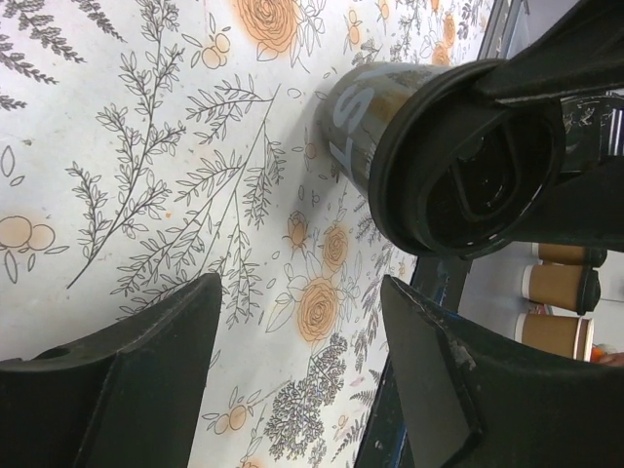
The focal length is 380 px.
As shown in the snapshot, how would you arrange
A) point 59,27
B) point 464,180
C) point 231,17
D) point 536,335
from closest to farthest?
point 59,27, point 464,180, point 231,17, point 536,335

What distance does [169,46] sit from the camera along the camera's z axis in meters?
0.155

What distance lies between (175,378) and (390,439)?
0.297 meters

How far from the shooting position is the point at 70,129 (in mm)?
131

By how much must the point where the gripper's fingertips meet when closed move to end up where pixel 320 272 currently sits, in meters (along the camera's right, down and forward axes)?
(0.011, 0.004, 0.090)

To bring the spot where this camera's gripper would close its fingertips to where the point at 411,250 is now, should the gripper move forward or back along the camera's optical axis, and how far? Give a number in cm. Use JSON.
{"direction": "forward", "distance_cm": 2.3}

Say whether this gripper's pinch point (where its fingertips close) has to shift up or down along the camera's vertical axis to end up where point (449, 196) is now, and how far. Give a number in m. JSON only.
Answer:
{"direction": "up", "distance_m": 0.035}

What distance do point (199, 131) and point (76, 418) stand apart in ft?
0.440

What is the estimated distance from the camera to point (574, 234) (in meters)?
0.161

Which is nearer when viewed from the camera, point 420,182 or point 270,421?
point 420,182

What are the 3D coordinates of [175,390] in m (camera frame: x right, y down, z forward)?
(-0.034, 0.040, 0.099)

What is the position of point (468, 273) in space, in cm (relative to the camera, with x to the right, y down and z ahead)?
(19.6, 4.3, 45.4)

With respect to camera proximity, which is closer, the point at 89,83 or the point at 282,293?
the point at 89,83

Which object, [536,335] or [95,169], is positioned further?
[536,335]

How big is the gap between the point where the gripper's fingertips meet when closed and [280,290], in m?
0.067

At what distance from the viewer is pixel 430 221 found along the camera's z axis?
6.21 inches

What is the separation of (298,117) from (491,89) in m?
0.109

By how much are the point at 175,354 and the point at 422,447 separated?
6.9 centimetres

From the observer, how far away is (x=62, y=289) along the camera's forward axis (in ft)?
0.435

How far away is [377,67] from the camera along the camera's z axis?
19.2 cm

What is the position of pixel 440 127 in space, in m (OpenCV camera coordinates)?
(0.049, -0.040, 0.138)

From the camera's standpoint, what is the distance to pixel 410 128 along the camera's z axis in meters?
0.143

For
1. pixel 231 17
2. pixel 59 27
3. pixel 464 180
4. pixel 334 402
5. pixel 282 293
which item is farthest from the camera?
pixel 334 402

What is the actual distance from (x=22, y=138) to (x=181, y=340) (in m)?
0.084

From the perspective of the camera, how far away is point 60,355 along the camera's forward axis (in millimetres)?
73

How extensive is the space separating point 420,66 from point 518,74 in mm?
50

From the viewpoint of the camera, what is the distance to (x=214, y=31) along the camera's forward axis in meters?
0.170
